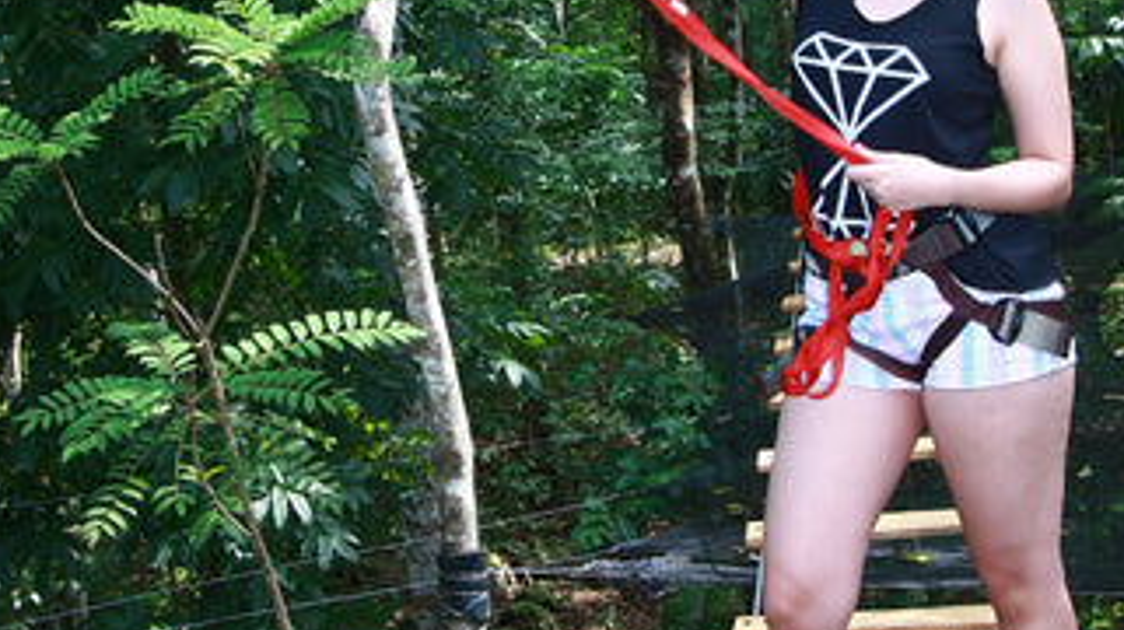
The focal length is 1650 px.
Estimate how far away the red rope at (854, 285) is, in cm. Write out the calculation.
Edges: (800, 176), (786, 395)
Actual span ≈ 27.2 cm
Span in pixels = √((800 − 786)² + (395 − 176)²) = 219 px
Depth = focal length × actual span / span in pixels = 1650 × 27.2 / 219 = 204.9 cm
